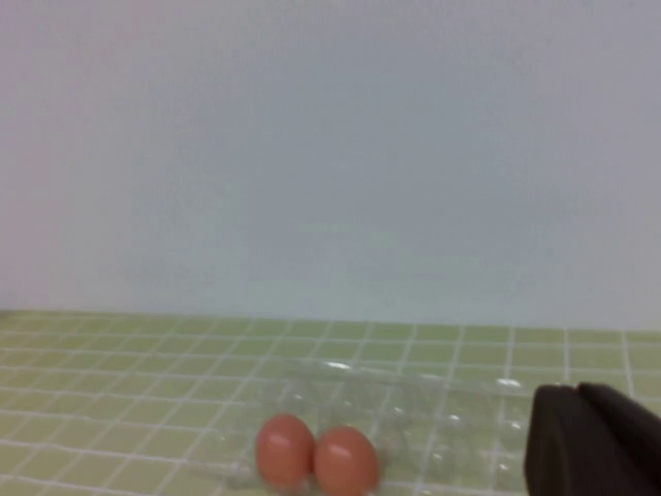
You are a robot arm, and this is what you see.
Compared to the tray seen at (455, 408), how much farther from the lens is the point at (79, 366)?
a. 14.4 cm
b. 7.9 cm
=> a.
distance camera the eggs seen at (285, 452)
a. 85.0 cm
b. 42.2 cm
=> b.
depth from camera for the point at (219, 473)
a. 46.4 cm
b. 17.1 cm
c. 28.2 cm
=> a.
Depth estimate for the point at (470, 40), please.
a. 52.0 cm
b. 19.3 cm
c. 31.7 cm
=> a.
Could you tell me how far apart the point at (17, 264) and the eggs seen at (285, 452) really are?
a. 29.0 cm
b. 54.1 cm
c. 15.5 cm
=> b.
